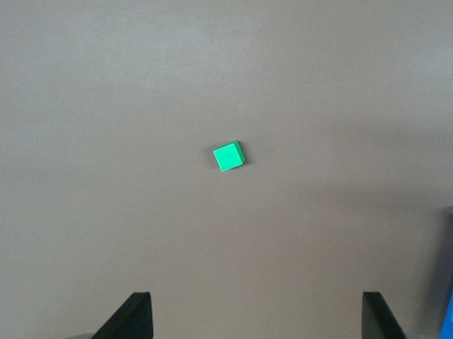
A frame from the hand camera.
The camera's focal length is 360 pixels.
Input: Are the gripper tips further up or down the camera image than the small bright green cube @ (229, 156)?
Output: The gripper tips are further down in the camera image.
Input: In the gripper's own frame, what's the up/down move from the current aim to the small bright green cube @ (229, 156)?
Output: Approximately 66 millimeters up.
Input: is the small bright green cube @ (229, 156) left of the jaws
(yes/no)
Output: yes
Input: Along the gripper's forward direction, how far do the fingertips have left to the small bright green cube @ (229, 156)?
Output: Roughly 381 millimeters ahead of the tips.
